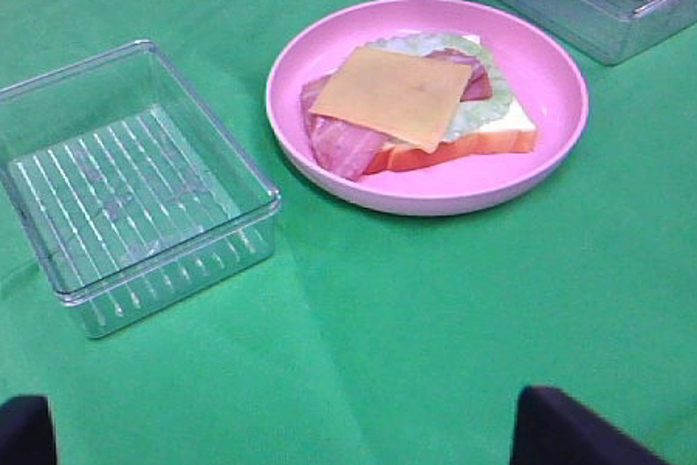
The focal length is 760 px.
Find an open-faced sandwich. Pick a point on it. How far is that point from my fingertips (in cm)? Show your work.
Where the fingertips would meet: pixel (279, 444), depth ≈ 12.1 cm
Open-faced sandwich: pixel (418, 99), depth ≈ 50.3 cm
Ahead = object depth - fingertip depth = 50.3 - 12.1 = 38.2 cm
Right of the fingertips ≈ 9.1 cm
Down from the fingertips ≈ -12.6 cm
Distance = sqrt(ahead^2 + right^2 + down^2) = sqrt(38.2^2 + 9.1^2 + (-12.6)^2) = 41.2 cm
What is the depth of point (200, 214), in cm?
48.8
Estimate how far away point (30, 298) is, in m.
0.453
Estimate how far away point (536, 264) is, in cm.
44.8
